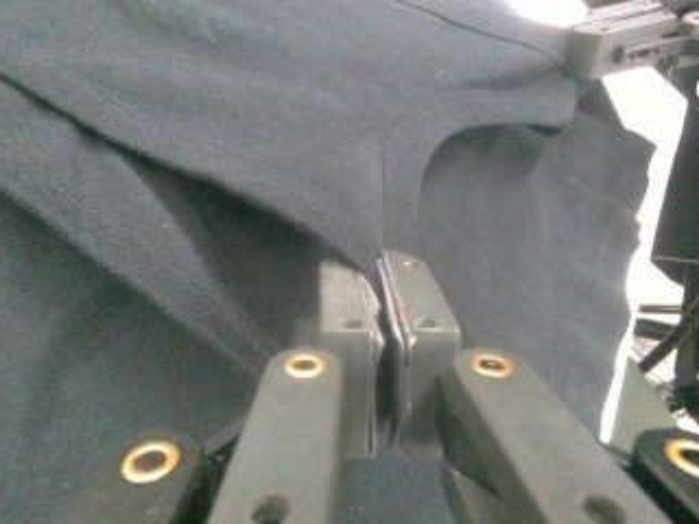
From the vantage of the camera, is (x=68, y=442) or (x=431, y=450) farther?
(x=68, y=442)

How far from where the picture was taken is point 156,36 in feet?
0.565

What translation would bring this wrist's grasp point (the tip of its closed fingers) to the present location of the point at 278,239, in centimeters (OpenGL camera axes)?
(-2.6, 1.5, -3.7)

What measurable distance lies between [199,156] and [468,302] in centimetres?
11.4

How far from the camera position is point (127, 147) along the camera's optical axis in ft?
0.449

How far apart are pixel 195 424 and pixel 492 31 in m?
0.217

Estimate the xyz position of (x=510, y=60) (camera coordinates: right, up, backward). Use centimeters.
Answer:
(7.3, 9.3, -22.1)

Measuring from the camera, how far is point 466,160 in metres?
0.222

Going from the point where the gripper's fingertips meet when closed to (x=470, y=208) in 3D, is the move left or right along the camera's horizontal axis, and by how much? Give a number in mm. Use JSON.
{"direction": "right", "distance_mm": 50}

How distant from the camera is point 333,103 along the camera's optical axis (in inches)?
7.72

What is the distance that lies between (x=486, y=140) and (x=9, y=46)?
0.194 meters

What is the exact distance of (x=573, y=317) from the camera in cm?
21.4

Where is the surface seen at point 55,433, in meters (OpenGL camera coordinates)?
(-0.072, -0.042, -0.111)

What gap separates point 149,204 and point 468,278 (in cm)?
12.5

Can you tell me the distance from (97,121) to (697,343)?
884 mm

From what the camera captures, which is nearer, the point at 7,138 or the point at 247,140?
the point at 7,138

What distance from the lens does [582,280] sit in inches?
8.94

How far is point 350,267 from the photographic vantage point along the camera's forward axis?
11.3cm

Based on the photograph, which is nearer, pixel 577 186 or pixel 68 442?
pixel 68 442

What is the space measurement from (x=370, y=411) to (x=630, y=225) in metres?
0.229

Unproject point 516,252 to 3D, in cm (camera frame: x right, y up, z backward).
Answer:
(7.4, 0.4, -21.6)

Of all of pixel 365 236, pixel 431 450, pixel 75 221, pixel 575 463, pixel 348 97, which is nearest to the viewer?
pixel 575 463

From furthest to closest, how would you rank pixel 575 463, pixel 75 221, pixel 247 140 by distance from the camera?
pixel 247 140
pixel 75 221
pixel 575 463

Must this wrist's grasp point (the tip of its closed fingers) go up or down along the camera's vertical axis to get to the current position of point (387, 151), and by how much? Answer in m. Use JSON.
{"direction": "up", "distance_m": 0.051}

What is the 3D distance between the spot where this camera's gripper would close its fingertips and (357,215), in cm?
3.8

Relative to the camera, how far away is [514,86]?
0.728ft

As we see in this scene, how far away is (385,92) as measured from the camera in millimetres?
206
